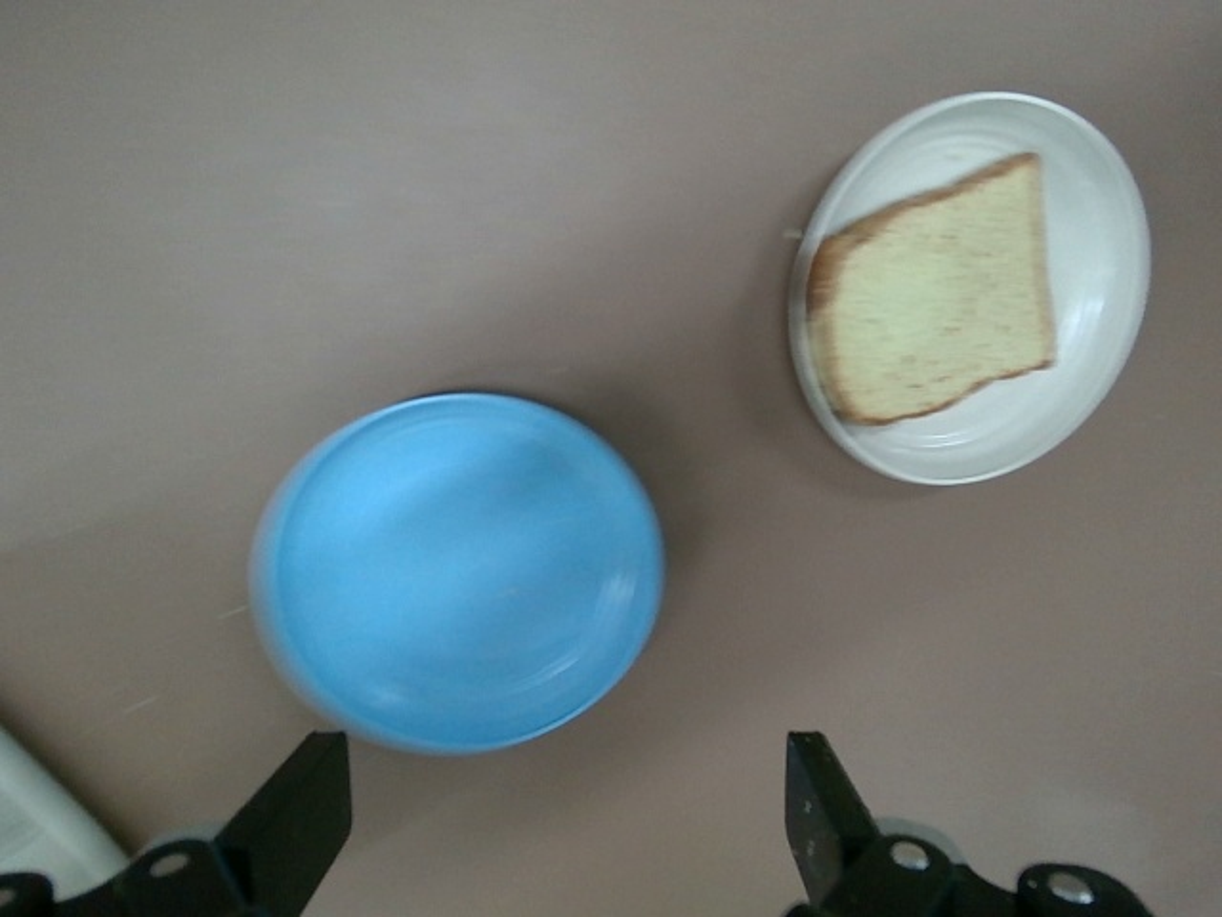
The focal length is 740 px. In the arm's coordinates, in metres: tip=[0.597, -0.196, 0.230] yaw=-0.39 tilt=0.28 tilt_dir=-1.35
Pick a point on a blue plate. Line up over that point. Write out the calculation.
Blue plate: pixel (455, 562)
Going straight down, the gripper lands at: (523, 450)
Offset right in the image: about -0.040 m
Offset up in the image: about -0.061 m
Image right, in the arm's axes = (cos(yaw), sin(yaw)) = (cos(-0.39), sin(-0.39)) = (0.925, -0.380)
Image up, in the arm's axes = (-sin(yaw), cos(yaw)) = (0.380, 0.925)
Move = offset right * image right + offset up * image up = -0.040 * (0.925, -0.380) + (-0.061) * (0.380, 0.925) = (-0.060, -0.041) m
Goal = tip + move = (0.597, -0.196) + (-0.060, -0.041) = (0.537, -0.237) m
Distance to move = sqrt((-0.060)^2 + (-0.041)^2) = 0.073 m
Lined up to begin with (within 0.02 m)? 0.073 >= 0.02, so no
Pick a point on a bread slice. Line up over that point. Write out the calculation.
Bread slice: pixel (927, 295)
Going straight down, the gripper lands at: (523, 450)
Offset right in the image: about 0.210 m
Offset up in the image: about 0.073 m
Image right, in the arm's axes = (cos(yaw), sin(yaw)) = (cos(-0.39), sin(-0.39)) = (0.925, -0.380)
Image up, in the arm's axes = (-sin(yaw), cos(yaw)) = (0.380, 0.925)
Move = offset right * image right + offset up * image up = 0.210 * (0.925, -0.380) + 0.073 * (0.380, 0.925) = (0.222, -0.012) m
Goal = tip + move = (0.597, -0.196) + (0.222, -0.012) = (0.819, -0.208) m
Distance to move = sqrt(0.222^2 + (-0.012)^2) = 0.222 m
Lined up to begin with (within 0.02 m)? 0.222 >= 0.02, so no
